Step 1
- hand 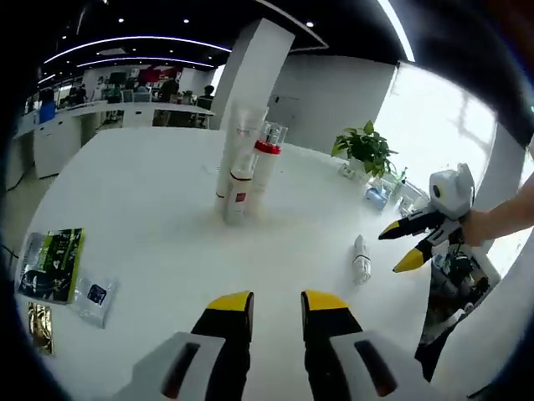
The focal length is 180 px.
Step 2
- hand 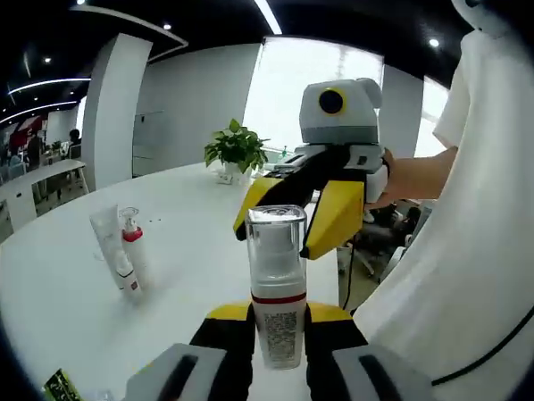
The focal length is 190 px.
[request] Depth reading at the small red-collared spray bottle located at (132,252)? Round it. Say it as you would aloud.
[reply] Twenty-seven centimetres
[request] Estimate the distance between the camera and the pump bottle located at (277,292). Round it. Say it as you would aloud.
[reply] Eight centimetres
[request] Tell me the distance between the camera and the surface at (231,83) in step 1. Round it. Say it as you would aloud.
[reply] Two hundred fifteen centimetres
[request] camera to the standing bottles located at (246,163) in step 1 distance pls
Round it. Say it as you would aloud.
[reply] Twenty-five centimetres
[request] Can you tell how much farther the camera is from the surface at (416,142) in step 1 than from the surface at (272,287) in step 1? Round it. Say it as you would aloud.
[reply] One hundred thirty-six centimetres
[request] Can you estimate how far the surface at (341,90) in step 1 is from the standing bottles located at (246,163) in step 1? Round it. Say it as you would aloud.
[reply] Two hundred eighty-nine centimetres
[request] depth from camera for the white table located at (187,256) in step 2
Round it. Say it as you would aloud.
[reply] Forty-three centimetres
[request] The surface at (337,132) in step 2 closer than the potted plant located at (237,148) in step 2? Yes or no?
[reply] Yes
